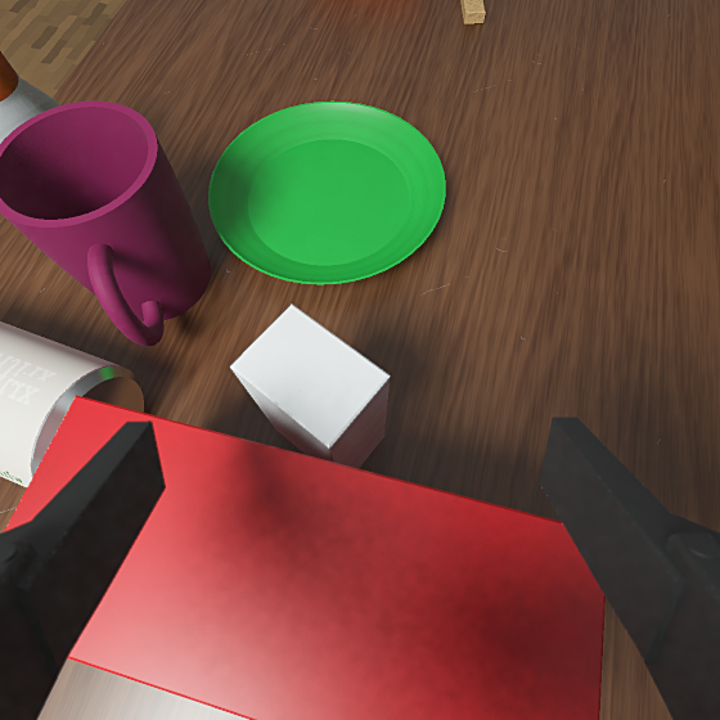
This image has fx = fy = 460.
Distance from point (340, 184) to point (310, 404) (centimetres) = 20.6
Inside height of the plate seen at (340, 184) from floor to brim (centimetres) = 1.3
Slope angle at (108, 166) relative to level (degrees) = 88
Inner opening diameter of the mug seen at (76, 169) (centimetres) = 6.8
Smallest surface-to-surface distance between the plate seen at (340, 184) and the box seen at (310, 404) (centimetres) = 5.6
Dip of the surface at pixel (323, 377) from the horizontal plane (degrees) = 0
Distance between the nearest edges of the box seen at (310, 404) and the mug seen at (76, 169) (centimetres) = 6.7
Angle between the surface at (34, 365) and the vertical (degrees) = 63
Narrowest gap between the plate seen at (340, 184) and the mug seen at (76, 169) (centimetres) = 1.0
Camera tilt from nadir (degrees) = 23
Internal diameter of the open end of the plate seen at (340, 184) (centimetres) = 15.1
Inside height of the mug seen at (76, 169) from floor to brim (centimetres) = 9.0
